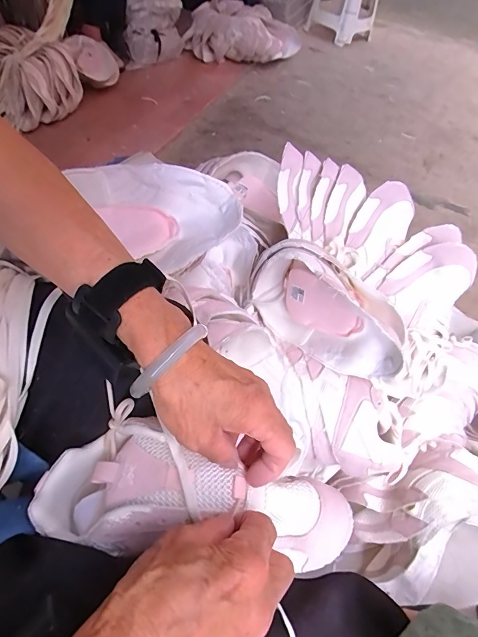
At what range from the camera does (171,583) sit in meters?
0.18

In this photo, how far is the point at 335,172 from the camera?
1.874ft

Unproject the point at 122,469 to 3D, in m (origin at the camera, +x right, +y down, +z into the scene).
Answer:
(-0.091, 0.118, 0.295)

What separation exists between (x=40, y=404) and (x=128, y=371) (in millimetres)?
85

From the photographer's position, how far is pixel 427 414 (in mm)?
593

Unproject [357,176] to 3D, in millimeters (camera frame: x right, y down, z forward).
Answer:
(181, -218, 580)

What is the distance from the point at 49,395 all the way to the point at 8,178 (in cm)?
17.5

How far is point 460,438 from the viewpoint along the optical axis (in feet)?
1.92

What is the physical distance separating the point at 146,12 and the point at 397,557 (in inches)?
76.17

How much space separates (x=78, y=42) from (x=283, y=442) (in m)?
1.73

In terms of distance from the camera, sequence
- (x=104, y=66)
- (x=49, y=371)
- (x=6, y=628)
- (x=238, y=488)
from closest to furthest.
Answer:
(x=6, y=628), (x=238, y=488), (x=49, y=371), (x=104, y=66)

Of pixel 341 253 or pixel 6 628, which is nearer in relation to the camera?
pixel 6 628

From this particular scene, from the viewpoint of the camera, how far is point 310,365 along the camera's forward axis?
529 millimetres

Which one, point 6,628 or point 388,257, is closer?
point 6,628

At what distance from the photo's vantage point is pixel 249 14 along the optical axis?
5.607 ft

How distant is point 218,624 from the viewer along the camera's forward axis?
18.3 cm

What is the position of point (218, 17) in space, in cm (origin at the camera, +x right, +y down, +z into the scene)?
(-9.3, -135.4, 170.4)

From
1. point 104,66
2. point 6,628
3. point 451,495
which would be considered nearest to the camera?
point 6,628

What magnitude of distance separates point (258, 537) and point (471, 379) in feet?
1.86

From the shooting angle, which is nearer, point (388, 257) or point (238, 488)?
point (238, 488)

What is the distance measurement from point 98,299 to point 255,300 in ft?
1.12

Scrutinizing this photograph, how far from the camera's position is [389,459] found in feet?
1.55

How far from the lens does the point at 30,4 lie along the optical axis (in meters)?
1.50
